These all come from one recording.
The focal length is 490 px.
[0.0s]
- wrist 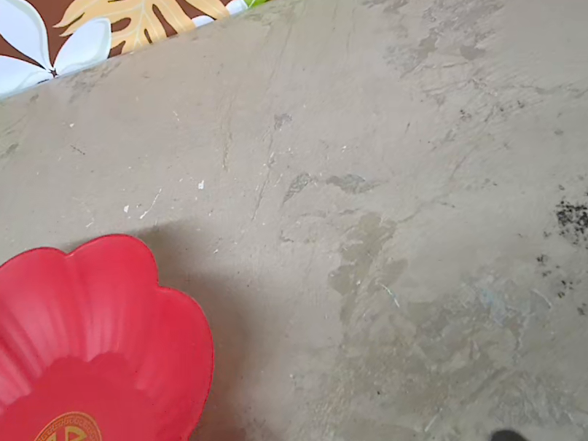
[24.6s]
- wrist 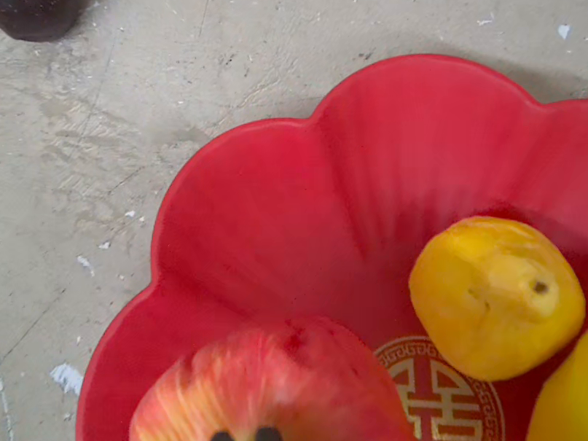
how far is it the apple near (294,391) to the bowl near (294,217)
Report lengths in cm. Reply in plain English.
Straight-line distance, the apple near (294,391) to the bowl near (294,217): 12.0 centimeters.

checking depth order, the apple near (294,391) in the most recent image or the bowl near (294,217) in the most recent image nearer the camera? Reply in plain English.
Between the bowl near (294,217) in the most recent image and the apple near (294,391) in the most recent image, the nearer to the camera turns out to be the apple.

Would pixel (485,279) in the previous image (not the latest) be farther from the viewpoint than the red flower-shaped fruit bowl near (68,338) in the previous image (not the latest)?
no

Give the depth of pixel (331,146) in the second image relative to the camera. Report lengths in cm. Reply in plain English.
Pixel (331,146) in the second image has a depth from the camera of 21.0 centimeters.

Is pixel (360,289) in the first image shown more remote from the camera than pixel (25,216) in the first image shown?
no

